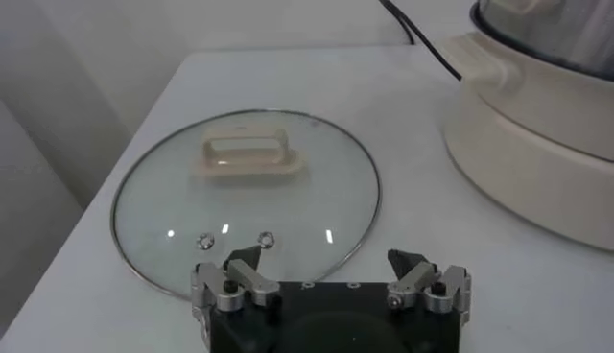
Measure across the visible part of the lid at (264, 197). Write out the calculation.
True size: about 26.6 cm
Endpoints: (112, 218), (379, 182)
Size in pixels = sqrt((379 - 112)^2 + (218 - 182)^2) = 269 px
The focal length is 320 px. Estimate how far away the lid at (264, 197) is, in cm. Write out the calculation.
Depth = focal length * true size / size in pixels = 320 * 26.6 / 269 = 31.6 cm
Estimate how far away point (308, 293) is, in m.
0.154
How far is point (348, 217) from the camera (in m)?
0.296
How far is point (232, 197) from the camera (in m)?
0.316
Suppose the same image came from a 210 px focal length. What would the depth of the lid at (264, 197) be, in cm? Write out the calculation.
Depth = focal length * true size / size in pixels = 210 * 26.6 / 269 = 20.8 cm
